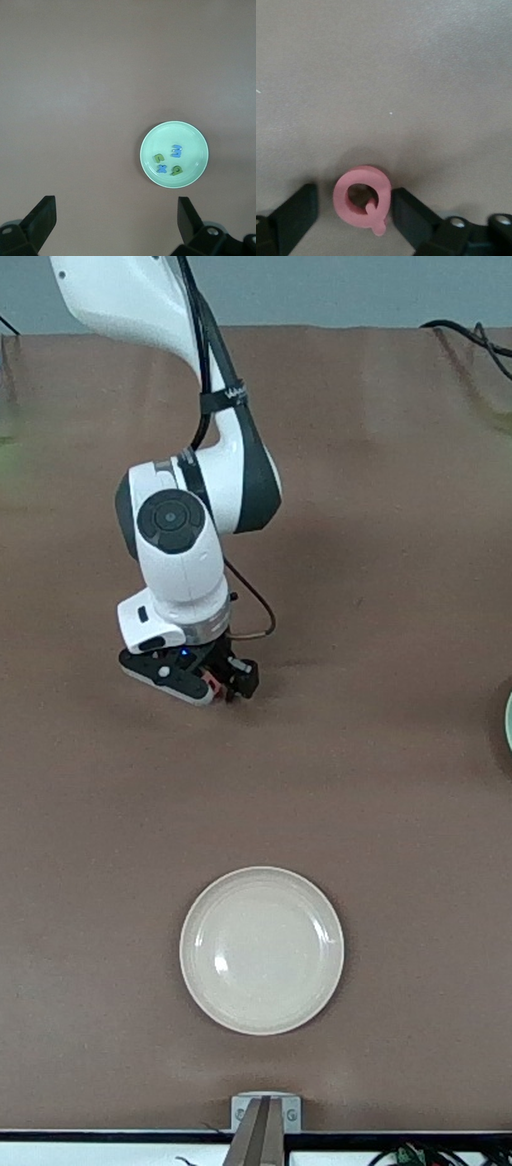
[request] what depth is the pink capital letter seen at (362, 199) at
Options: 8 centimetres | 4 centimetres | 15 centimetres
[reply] 15 centimetres
